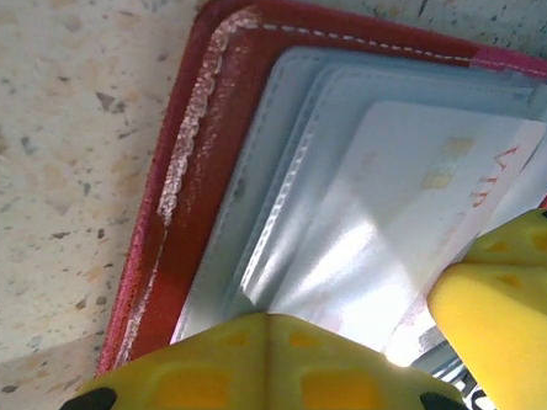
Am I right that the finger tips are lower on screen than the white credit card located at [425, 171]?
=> yes
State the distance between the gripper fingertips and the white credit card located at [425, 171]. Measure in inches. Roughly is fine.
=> 2
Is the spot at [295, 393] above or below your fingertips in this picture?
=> below
